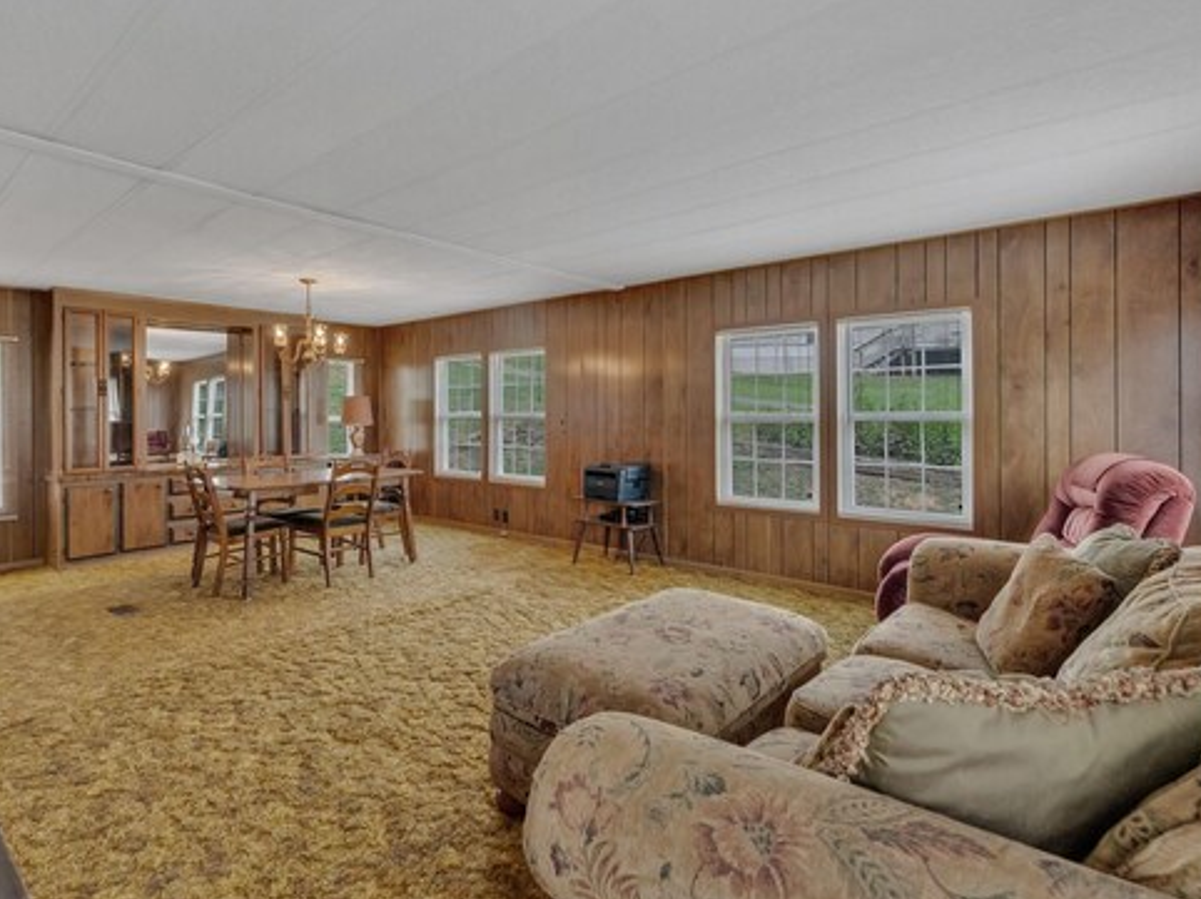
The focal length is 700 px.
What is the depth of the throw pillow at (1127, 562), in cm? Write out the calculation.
Edges: (1115, 591), (1180, 545)
Actual size ≈ 23.3 cm
Size in the image = √((1180 − 1115)² + (591 − 545)²) = 80 px
Depth = focal length × actual size / size in the image = 700 × 23.3 / 80 = 203.9 cm
